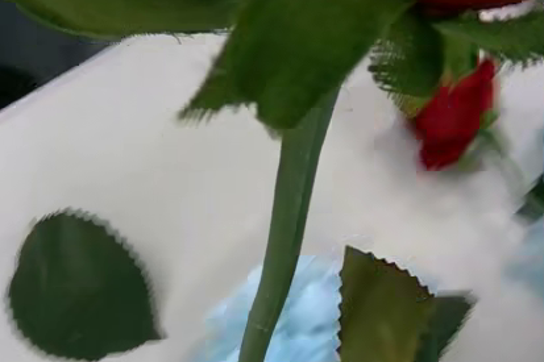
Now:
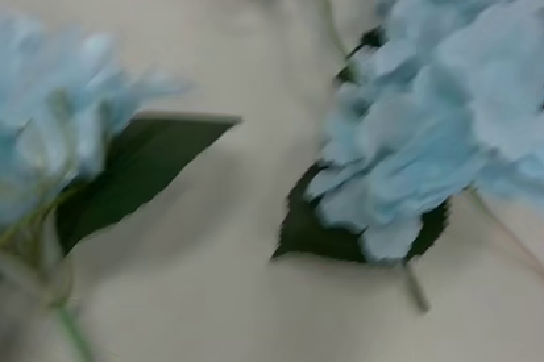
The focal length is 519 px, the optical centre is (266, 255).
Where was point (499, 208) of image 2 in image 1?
out of view
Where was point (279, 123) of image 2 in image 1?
[492, 277]
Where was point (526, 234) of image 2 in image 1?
out of view
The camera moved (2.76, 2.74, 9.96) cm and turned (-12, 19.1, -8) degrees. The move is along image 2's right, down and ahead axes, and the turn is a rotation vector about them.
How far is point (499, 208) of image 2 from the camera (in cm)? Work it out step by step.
In image 1: out of view, so can't triangulate
Depth by eye ≈ 41.6 cm
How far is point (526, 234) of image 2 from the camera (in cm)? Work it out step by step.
In image 1: out of view, so can't triangulate
Depth by eye ≈ 43.1 cm
